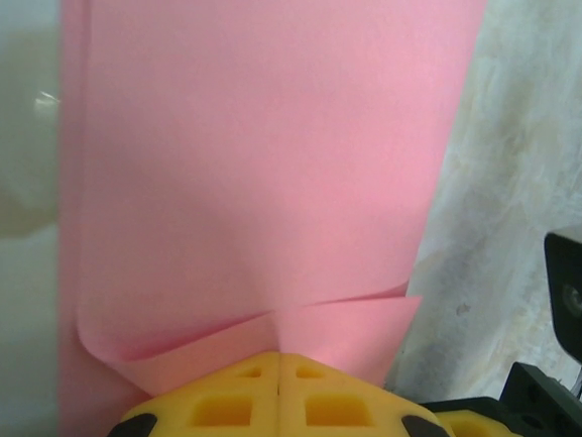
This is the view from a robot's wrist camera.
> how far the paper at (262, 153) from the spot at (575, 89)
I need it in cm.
I'd say 18.0 cm.
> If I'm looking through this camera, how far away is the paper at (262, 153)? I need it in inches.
Its depth is about 2.9 in.
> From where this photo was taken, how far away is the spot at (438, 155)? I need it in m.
Maybe 0.118 m.
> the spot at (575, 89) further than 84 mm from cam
Yes.
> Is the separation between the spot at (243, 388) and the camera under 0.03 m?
No.
